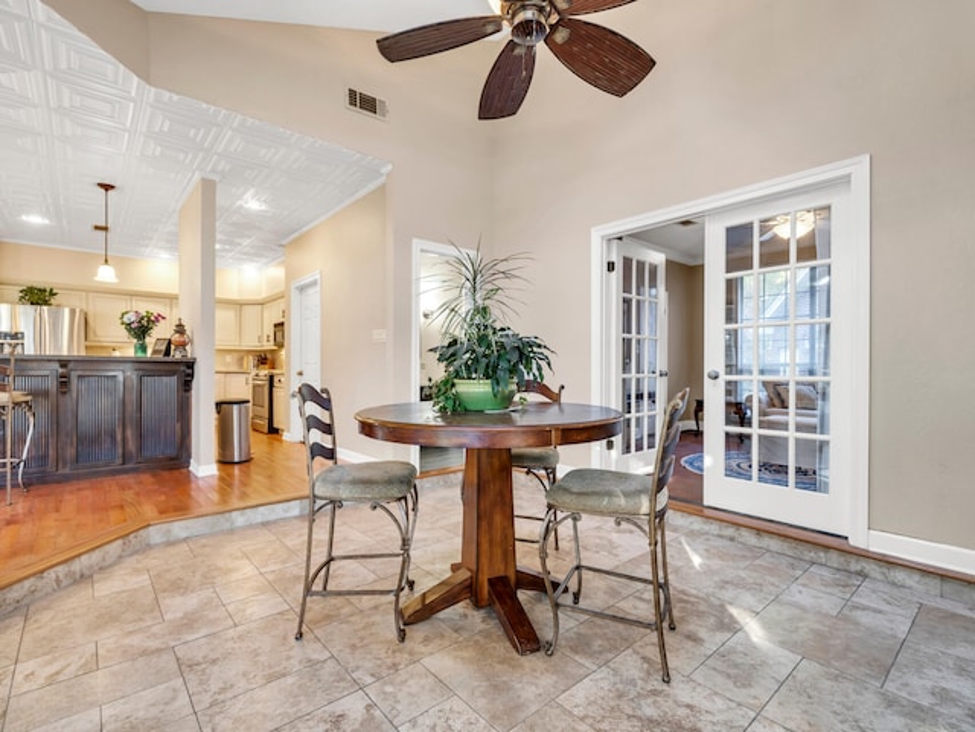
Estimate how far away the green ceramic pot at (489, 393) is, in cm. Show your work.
Opposite edges: (454, 391), (516, 393)
Real size ≈ 26.6 cm
Apparent size = sqrt((516 - 454)^2 + (393 - 391)^2) = 62 px
Focal length ≈ 470 px
Depth = focal length * real size / apparent size = 470 * 26.6 / 62 = 201.6 cm
